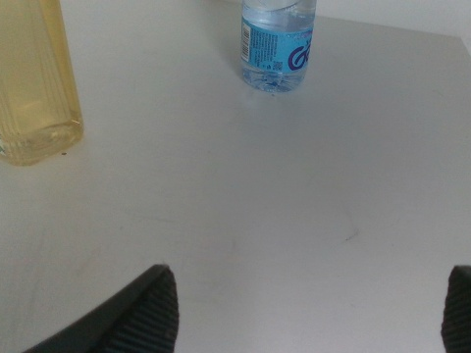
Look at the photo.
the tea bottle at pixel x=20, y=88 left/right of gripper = left
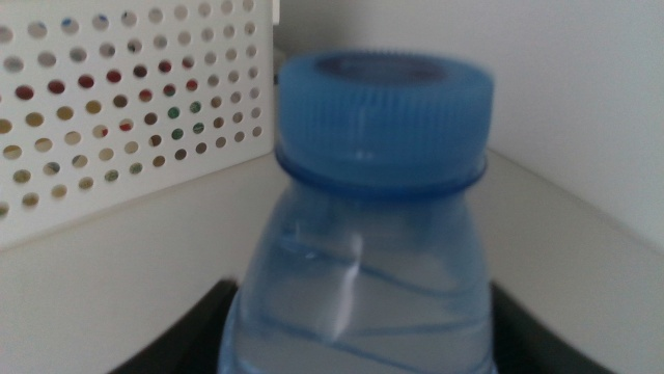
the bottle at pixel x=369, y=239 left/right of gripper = right
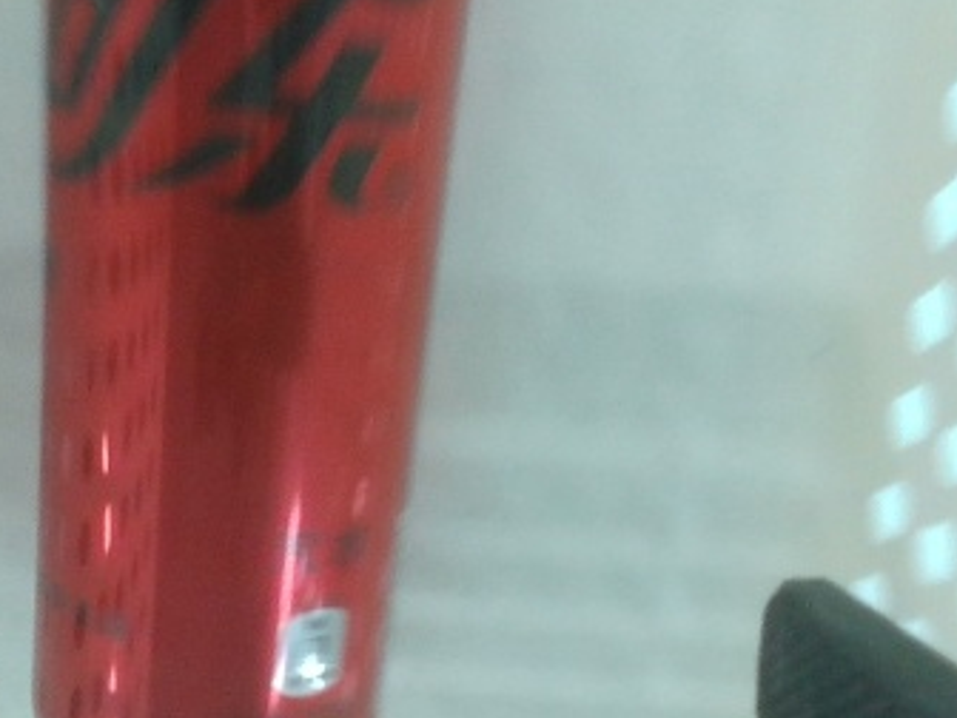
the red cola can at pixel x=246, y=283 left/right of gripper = left
